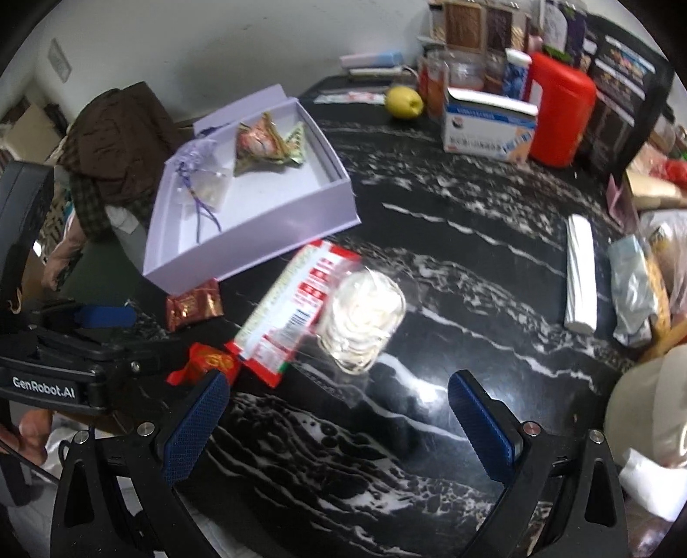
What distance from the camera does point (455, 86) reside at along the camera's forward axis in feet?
0.852

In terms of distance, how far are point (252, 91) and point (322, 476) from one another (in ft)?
2.915

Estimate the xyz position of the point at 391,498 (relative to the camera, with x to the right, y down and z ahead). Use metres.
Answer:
(0.036, 0.159, 0.144)

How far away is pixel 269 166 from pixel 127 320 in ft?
0.850

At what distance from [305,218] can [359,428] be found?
18.0 cm

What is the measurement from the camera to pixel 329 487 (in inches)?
6.08

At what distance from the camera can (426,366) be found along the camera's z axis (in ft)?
0.618

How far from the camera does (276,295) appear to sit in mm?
226

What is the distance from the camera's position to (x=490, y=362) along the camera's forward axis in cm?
17.9

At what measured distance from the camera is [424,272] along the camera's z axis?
226mm

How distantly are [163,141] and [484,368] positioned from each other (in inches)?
39.70

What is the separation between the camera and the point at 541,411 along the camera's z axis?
15.0 cm

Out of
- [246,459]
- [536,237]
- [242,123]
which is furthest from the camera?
[242,123]

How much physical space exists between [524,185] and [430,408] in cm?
27.6

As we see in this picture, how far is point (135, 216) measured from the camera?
670 mm

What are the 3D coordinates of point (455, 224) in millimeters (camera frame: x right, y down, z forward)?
(110, -55, 244)

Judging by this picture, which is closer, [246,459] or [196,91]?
[246,459]

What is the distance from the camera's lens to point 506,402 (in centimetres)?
16.2

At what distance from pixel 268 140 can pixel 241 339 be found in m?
0.228

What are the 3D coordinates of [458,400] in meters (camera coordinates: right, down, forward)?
(0.049, 0.050, 0.097)

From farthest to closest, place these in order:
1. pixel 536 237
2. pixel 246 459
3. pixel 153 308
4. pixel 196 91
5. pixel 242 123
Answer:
1. pixel 196 91
2. pixel 242 123
3. pixel 153 308
4. pixel 536 237
5. pixel 246 459

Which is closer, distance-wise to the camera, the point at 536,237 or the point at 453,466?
the point at 453,466

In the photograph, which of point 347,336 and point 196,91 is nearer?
point 347,336
